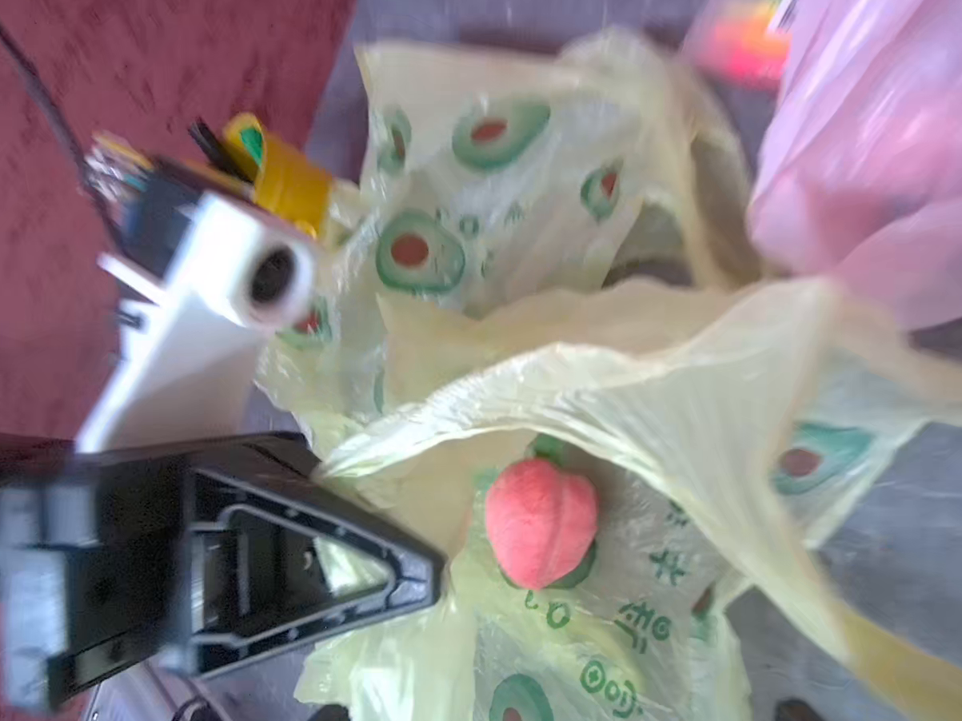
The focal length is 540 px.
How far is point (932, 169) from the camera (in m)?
0.207
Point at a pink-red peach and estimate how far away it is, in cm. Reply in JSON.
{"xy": [539, 521], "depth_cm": 26.6}
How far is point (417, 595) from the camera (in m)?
0.162
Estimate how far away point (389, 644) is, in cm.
17.6
